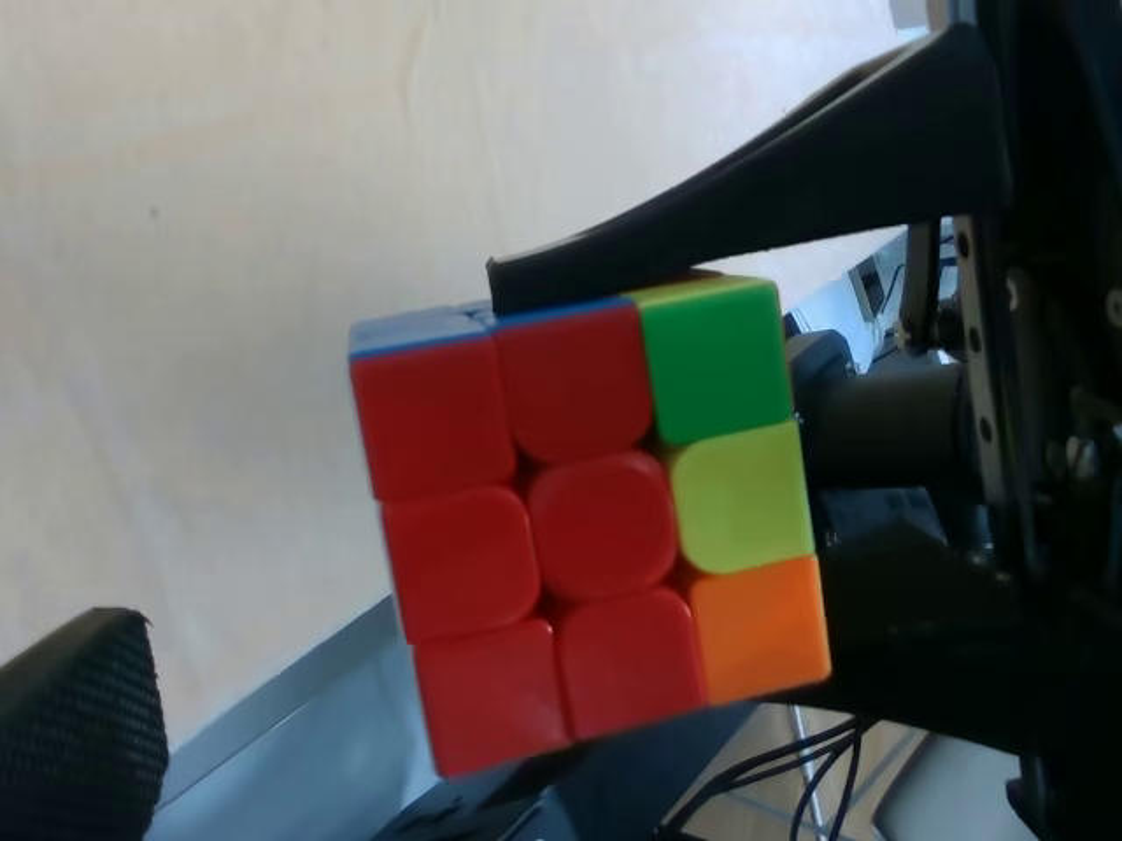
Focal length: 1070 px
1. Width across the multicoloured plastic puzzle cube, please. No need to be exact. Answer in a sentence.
The true width of the multicoloured plastic puzzle cube is 5 centimeters.
